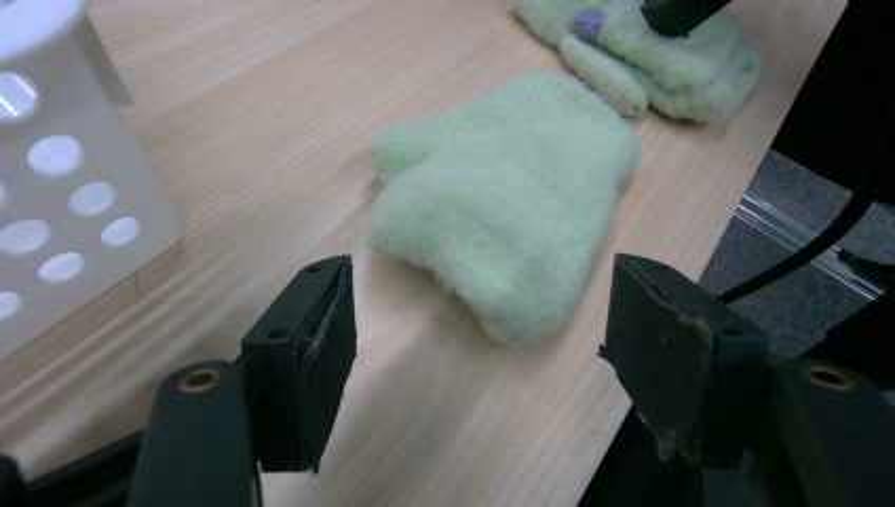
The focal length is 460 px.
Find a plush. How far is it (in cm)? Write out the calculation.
Location: (505, 172)
Edge pixels: (419, 121), (593, 254)
Size in pixels = sqrt((593 - 419)**2 + (254 - 121)**2) = 219 px
Physical size ~ 7.9 cm
Depth = focal length * physical size / size in pixels = 460 * 7.9 / 219 = 16.6 cm
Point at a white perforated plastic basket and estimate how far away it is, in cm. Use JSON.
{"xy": [87, 220], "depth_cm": 10.8}
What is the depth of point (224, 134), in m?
0.168
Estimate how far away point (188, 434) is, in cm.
5.5
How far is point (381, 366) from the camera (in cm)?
13.6
